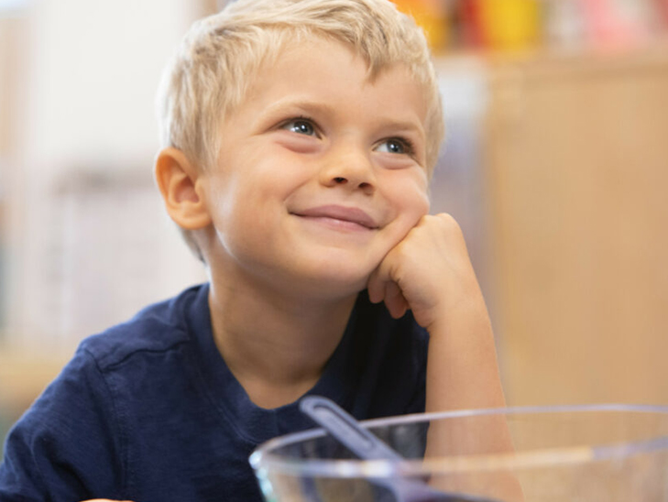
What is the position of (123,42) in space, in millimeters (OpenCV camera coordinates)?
(-735, -727, 2786)

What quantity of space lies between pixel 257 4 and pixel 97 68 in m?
2.12

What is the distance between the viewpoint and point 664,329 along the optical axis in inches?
84.4

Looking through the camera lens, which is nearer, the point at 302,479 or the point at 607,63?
the point at 302,479

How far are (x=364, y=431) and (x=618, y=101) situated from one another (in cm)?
201

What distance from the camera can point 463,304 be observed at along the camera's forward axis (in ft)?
2.25

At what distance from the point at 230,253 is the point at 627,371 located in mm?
1674

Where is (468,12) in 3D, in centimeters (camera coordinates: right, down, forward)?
(40, -71, 237)

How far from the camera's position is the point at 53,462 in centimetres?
66

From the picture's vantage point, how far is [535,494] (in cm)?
34

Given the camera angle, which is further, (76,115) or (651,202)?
(76,115)

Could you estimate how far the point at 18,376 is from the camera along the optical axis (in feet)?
7.21

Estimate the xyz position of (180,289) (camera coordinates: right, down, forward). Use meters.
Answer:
(-0.53, 0.13, 2.76)

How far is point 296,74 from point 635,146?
5.57 ft

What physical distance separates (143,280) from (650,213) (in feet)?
5.34

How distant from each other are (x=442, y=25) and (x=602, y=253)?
2.66 feet

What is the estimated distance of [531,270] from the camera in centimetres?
222

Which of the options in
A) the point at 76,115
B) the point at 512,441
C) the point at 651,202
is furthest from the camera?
the point at 76,115

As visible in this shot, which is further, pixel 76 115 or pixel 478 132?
pixel 76 115

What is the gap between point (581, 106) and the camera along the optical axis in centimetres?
222

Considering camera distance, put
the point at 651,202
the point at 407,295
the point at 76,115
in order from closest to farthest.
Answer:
the point at 407,295 < the point at 651,202 < the point at 76,115

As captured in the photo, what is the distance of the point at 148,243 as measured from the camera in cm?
277

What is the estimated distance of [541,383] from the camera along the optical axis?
2193 millimetres
